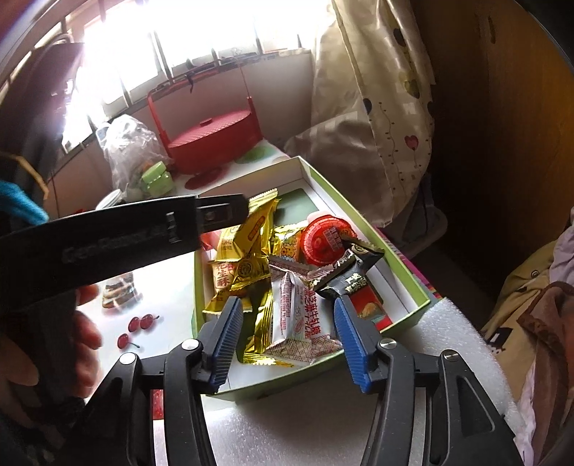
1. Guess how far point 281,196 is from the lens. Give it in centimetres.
28
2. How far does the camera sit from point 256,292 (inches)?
7
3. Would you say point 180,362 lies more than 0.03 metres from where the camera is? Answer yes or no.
yes
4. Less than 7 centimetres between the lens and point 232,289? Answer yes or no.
no
